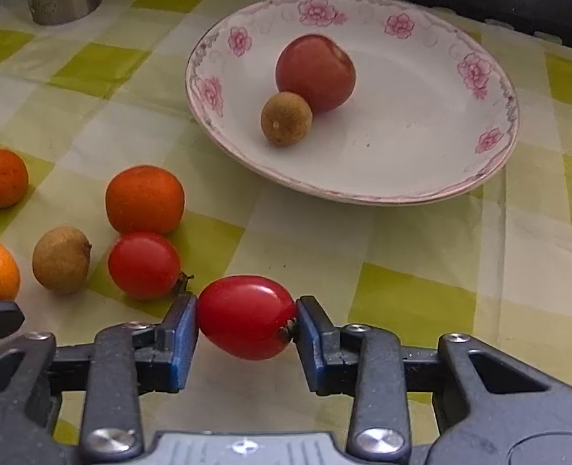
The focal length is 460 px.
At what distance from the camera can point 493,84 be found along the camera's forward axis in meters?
0.237

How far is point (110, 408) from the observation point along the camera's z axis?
0.064 metres

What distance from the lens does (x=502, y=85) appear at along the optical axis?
232 millimetres

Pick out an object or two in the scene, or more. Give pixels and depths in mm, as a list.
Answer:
- oval red tomato [246,315]: 134 mm
- brown longan [286,118]: 219 mm
- red apple [314,73]: 222 mm
- white flowered plate [424,171]: 221 mm
- round tomato [143,265]: 173 mm

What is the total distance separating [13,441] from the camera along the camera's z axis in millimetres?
49

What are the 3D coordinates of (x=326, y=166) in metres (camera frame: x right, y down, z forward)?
(0.020, -0.032, 0.225)

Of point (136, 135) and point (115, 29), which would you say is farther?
point (115, 29)

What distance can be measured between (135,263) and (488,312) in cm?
15.3

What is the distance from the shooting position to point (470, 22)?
0.324m

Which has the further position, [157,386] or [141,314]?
[141,314]

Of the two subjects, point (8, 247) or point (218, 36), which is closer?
point (8, 247)

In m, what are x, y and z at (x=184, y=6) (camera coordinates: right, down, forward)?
(-0.078, -0.179, 0.325)

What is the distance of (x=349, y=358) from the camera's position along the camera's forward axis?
10.3 cm

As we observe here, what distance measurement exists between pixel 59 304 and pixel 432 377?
0.518ft

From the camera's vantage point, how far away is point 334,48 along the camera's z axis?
0.728ft

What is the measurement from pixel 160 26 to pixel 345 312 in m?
0.249

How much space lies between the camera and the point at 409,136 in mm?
240

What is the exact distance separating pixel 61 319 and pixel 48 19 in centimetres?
26.5
